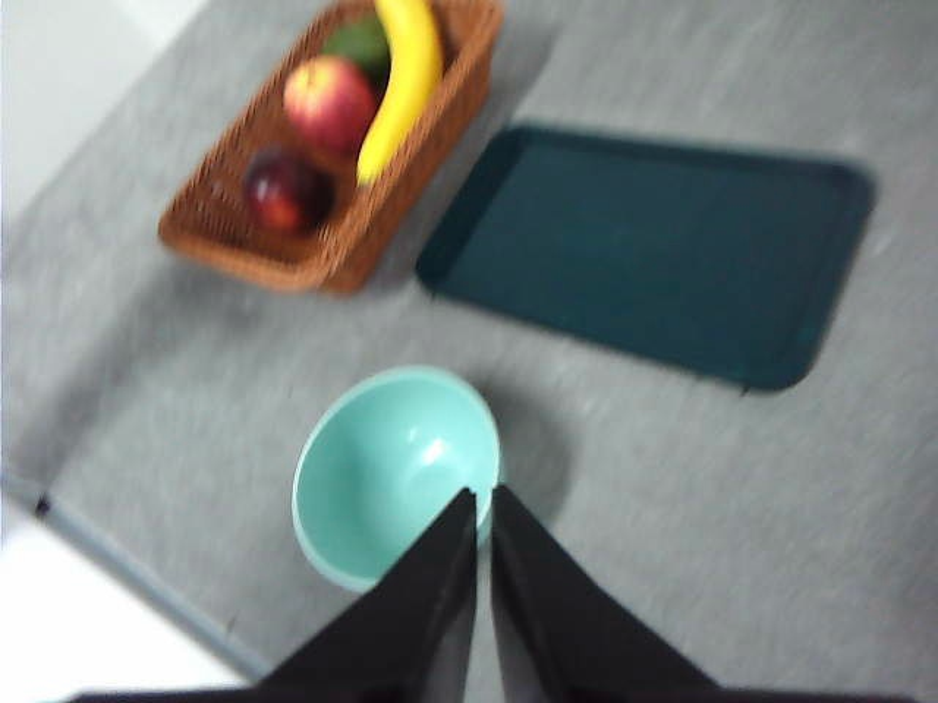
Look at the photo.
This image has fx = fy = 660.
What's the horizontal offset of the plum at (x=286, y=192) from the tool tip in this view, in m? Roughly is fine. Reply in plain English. Measured left/right from the fingertips, the plum at (x=286, y=192) sits 0.15 m to the left.
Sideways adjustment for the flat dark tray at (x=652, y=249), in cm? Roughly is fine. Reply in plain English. For the fingers to line up with the flat dark tray at (x=652, y=249), the hand should shift 11 cm to the right.
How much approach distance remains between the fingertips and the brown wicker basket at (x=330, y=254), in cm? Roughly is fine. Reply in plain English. The approach depth from the fingertips to the brown wicker basket at (x=330, y=254) is about 33 cm.
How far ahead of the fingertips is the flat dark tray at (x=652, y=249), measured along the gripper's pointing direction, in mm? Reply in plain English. The forward distance from the fingertips along the gripper's axis to the flat dark tray at (x=652, y=249) is 310 mm.
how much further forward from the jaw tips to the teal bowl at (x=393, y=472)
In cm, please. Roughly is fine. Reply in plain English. The forward offset of the teal bowl at (x=393, y=472) from the gripper's fingertips along the gripper's axis is 24 cm.
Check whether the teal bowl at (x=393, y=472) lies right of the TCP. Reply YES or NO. NO
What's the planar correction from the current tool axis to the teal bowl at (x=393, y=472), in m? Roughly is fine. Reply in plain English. In the gripper frame, pointing the fingers straight at the teal bowl at (x=393, y=472) calls for a shift of 0.05 m to the left and 0.14 m down.
